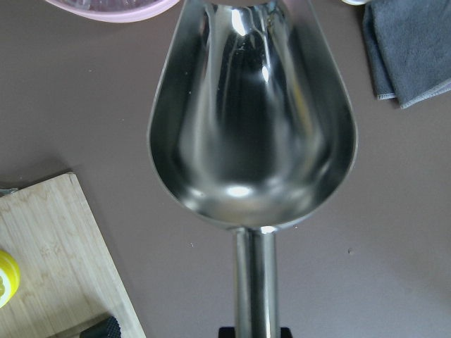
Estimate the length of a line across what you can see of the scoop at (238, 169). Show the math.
Physical size ≈ 8.6 cm
Endpoints: (156, 169), (349, 169)
Size in pixels = 349 - 156 = 193 px
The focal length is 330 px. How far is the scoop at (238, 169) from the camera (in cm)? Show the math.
Depth = focal length · physical size / size in pixels = 330 · 8.6 / 193 = 14.7 cm
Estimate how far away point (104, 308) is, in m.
0.368
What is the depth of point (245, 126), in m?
0.141
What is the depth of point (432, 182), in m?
0.405
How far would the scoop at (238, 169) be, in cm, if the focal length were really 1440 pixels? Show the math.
Depth = focal length · physical size / size in pixels = 1440 · 8.6 / 193 = 64.2 cm
